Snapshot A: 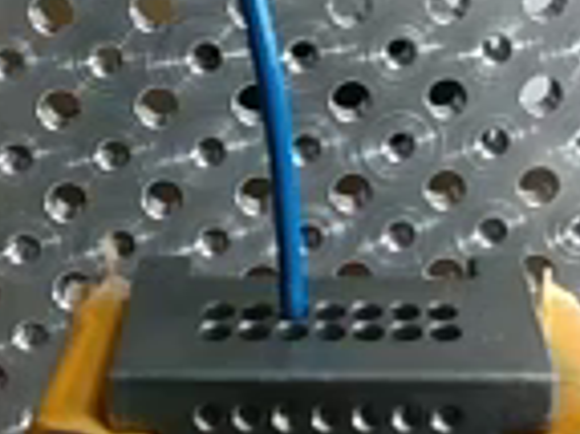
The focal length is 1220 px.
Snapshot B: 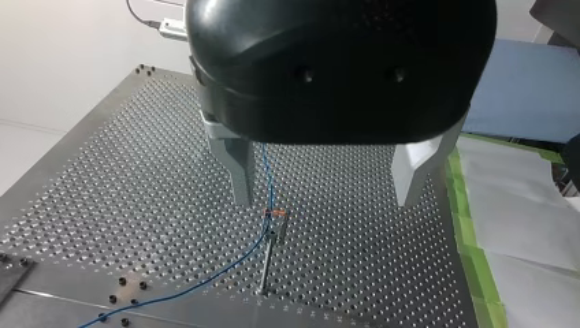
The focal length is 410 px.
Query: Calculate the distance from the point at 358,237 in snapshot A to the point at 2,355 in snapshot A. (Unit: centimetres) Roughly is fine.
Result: 8 cm
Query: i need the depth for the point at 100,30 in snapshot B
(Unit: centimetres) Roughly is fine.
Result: 155 cm
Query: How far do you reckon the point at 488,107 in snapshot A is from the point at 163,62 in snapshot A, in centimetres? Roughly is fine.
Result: 7 cm
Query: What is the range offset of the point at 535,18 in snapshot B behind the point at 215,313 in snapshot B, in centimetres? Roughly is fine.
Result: 84 cm
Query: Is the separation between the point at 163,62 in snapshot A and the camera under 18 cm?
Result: no
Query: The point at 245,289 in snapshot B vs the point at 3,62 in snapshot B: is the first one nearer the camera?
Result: yes
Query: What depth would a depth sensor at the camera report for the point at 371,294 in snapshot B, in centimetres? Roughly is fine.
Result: 65 cm
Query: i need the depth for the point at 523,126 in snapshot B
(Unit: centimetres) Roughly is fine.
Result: 115 cm
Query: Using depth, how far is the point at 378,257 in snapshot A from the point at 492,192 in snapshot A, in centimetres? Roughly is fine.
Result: 3 cm
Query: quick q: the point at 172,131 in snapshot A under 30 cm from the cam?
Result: yes
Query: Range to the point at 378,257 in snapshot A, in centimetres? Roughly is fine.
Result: 26 cm
